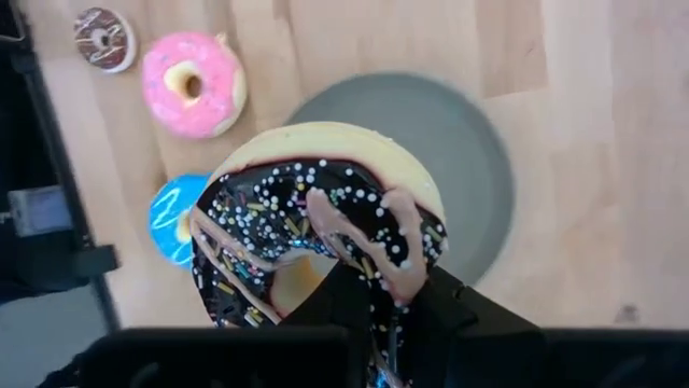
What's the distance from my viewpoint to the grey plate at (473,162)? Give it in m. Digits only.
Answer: 0.276
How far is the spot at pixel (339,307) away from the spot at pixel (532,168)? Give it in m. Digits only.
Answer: 0.263
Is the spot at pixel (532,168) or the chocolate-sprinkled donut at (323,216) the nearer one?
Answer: chocolate-sprinkled donut at (323,216)
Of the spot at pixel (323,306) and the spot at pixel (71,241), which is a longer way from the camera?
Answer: spot at pixel (71,241)
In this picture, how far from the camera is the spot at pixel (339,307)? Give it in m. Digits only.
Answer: 0.065
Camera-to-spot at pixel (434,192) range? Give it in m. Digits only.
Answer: 0.088
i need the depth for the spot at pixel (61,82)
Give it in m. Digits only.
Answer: 0.306
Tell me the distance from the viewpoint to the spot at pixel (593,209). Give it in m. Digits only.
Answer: 0.279
